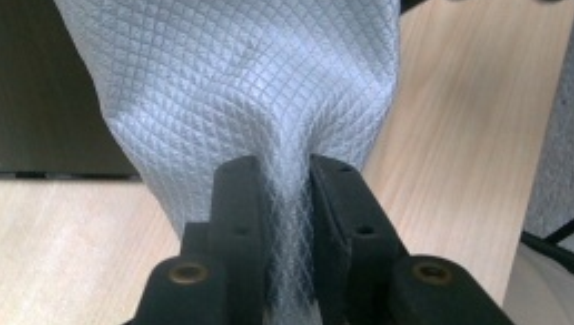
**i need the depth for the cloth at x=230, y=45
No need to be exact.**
Around 9 cm.

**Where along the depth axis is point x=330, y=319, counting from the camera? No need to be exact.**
Around 8 cm.

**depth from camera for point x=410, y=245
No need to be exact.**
Around 22 cm.

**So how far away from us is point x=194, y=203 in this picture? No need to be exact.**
Around 10 cm.

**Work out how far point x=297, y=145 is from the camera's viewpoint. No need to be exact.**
Around 9 cm.

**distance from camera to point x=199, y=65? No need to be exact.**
Around 9 cm.

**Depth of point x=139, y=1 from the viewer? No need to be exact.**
Around 9 cm.

